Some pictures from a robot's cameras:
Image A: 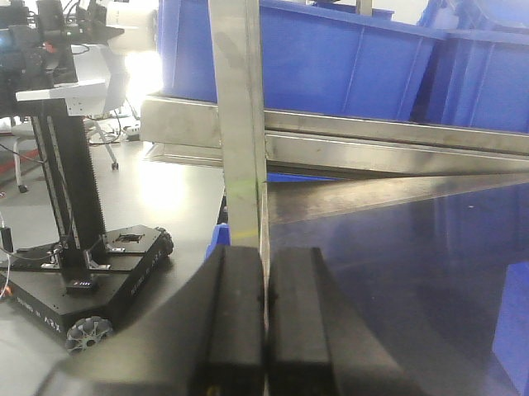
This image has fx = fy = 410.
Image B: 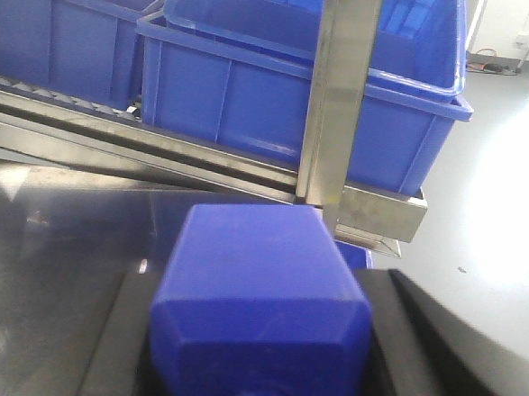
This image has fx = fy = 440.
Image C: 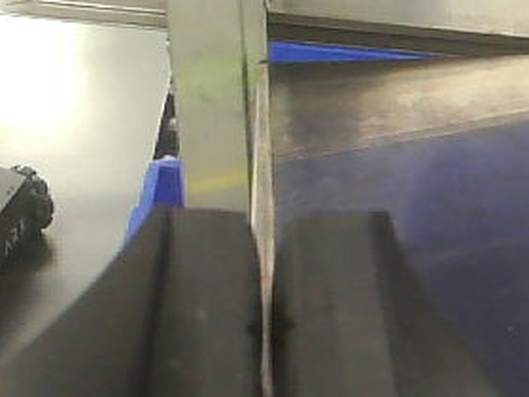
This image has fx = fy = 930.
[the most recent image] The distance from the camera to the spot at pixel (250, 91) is 605 mm.
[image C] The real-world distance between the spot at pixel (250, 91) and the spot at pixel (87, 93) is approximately 1890 mm.
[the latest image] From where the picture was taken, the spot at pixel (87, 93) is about 2428 mm away.
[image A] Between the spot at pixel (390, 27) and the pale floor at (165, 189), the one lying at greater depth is the pale floor at (165, 189).
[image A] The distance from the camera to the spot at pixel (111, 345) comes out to 67 mm.
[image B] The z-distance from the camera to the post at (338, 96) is 528 mm.
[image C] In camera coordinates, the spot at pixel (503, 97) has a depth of 542 mm.
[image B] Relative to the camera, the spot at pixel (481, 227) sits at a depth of 1769 mm.
